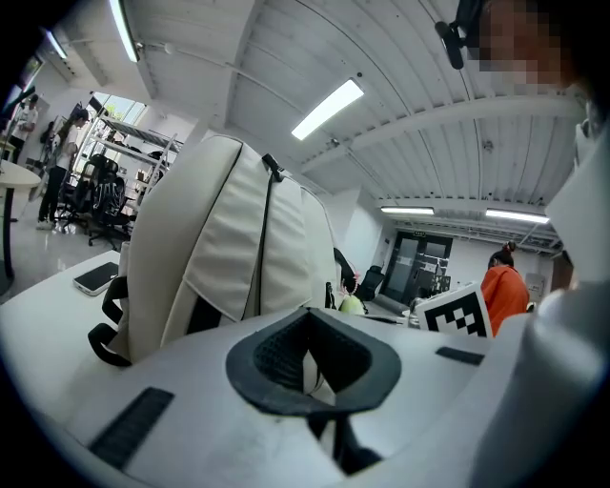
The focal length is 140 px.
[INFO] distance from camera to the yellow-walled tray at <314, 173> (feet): No yellow-walled tray in view.
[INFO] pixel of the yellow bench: Yellow bench not found.
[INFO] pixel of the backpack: <230, 249>
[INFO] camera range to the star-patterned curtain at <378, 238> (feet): Not in this picture.
